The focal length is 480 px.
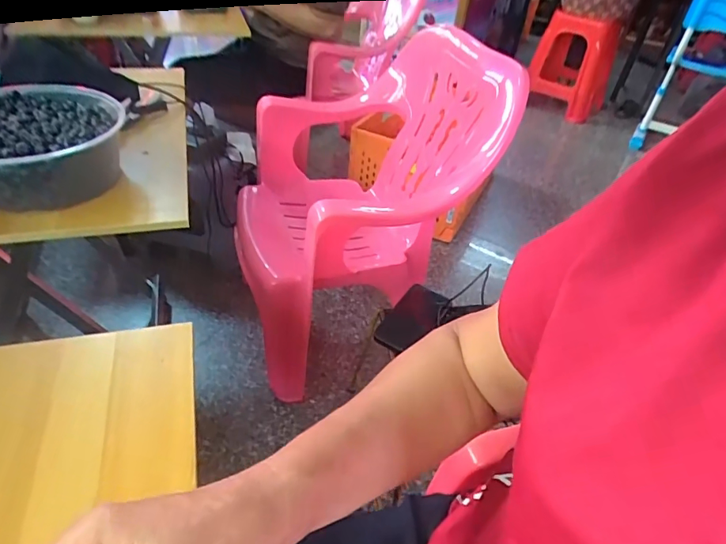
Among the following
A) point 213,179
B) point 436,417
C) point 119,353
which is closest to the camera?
point 436,417

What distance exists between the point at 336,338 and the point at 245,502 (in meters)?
0.987

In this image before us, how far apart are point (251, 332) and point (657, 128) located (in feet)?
6.610

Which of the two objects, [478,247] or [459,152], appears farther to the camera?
[478,247]

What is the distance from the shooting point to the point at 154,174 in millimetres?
720

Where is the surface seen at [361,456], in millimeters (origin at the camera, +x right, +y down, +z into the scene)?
(-1, 109, 284)

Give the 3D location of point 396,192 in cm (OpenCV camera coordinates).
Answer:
(7.8, -18.4, 111.0)

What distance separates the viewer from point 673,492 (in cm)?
17.8

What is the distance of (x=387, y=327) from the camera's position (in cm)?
76.1

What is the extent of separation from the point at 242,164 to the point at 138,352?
93.9cm

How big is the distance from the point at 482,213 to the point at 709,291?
1.529 meters

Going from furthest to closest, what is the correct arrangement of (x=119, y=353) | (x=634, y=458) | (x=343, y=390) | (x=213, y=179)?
(x=213, y=179), (x=343, y=390), (x=119, y=353), (x=634, y=458)

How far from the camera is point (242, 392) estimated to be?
41.71 inches

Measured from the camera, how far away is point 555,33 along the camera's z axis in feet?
7.052

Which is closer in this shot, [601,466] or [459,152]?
[601,466]

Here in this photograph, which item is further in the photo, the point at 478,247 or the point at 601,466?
the point at 478,247

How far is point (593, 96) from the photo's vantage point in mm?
2205

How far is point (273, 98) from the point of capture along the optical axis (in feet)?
3.557

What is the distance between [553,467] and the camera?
21.7 centimetres

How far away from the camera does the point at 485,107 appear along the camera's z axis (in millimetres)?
871

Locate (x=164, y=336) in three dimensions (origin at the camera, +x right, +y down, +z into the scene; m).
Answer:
(-0.202, 0.066, 0.490)

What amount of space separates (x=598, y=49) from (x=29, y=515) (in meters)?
2.449

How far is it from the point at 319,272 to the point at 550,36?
6.086ft
